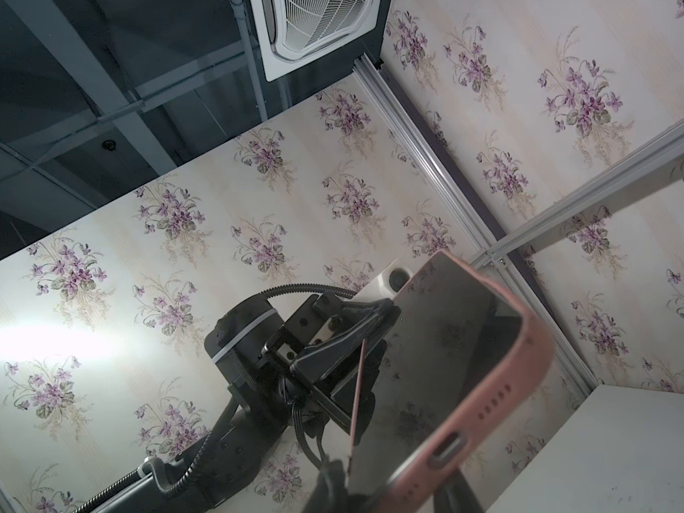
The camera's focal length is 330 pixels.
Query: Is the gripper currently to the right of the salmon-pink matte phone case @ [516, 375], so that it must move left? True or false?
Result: false
